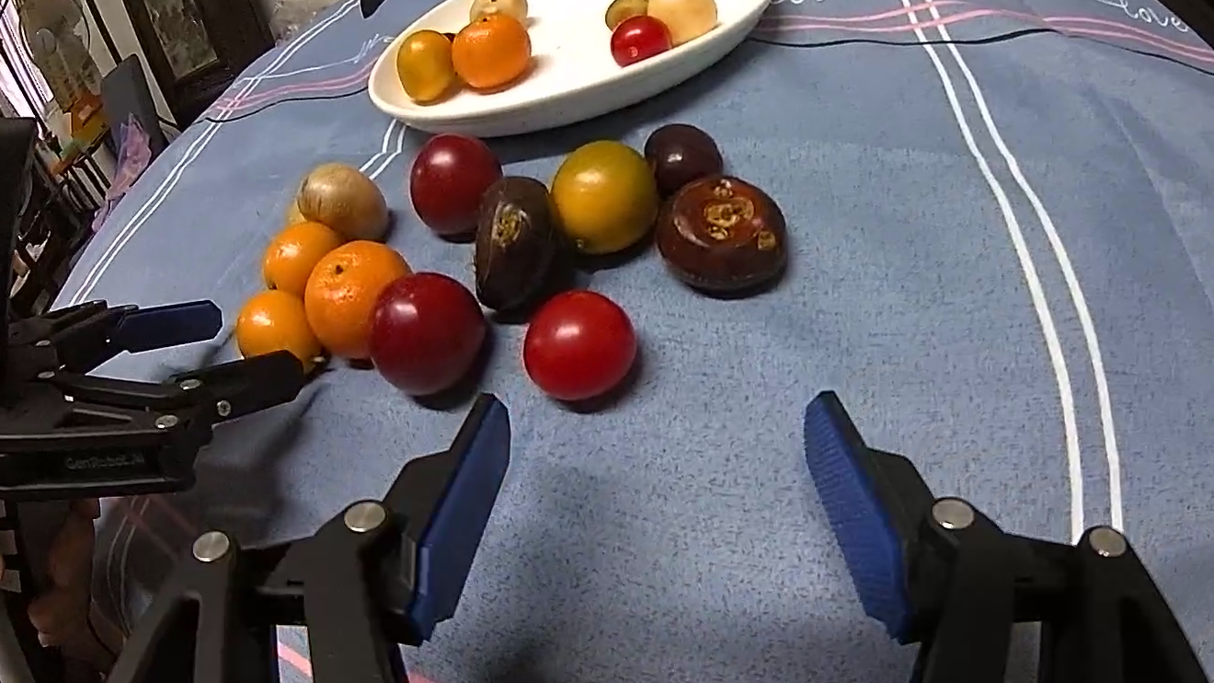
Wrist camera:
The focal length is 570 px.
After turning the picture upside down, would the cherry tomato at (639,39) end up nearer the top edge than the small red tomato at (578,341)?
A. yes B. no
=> B
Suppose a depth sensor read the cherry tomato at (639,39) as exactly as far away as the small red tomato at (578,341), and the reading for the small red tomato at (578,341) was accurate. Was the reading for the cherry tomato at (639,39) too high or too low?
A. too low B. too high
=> A
